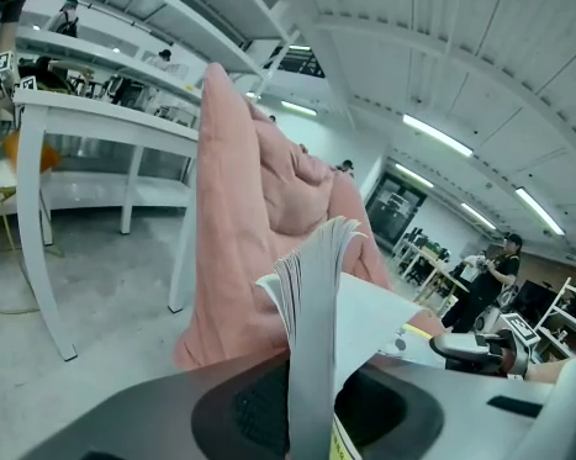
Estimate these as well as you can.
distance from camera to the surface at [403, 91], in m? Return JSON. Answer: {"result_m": 2.39}
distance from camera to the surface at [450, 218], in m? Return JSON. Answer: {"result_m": 4.11}
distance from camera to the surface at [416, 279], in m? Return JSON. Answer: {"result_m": 3.63}
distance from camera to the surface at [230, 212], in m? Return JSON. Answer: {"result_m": 0.18}
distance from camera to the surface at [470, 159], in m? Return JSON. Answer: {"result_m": 2.51}
